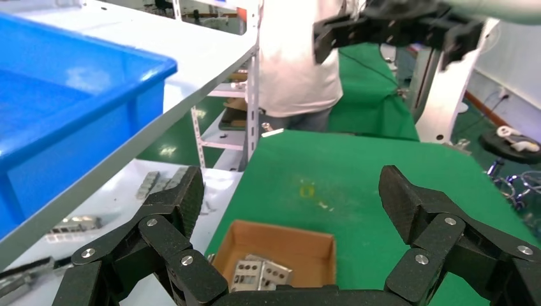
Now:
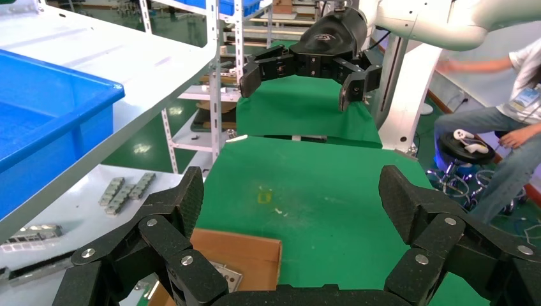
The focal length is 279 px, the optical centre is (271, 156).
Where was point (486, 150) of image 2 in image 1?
[536, 148]
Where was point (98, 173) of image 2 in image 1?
[133, 168]
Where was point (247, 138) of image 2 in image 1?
[283, 132]
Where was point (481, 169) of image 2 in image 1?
[528, 170]
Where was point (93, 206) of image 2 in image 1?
[130, 199]
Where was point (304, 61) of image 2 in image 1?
[379, 26]
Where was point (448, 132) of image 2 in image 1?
[490, 130]
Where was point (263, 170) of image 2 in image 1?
[303, 163]
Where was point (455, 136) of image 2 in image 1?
[499, 133]
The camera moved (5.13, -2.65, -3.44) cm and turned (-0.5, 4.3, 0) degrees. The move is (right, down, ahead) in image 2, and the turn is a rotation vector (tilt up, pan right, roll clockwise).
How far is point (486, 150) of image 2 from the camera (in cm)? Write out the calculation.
Same point in image 1: (536, 148)
Lens distortion: small
With the camera's turn undone = (536, 148) rotated by (0.5, -4.3, 0) degrees = (499, 146)
Parallax in x = 499 - 486 = 13 px
Pixels from centre = 499 - 271 = 228 px
Depth = (focal length × move right - pixels from centre × move ahead) / parallax = (279 × 5.13 - 228 × (-3.44)) / 13 = (1431.27 - (-784.32)) / 13 = 2215.59 / 13 = 170.4 cm
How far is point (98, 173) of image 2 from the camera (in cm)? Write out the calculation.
Same point in image 1: (133, 168)
Lens distortion: small
With the camera's turn undone = (133, 168) rotated by (0.5, -4.3, 0) degrees = (106, 166)
Parallax in x = 106 - 98 = 8 px, too small to triangulate
Depth ≈ 92.9 cm
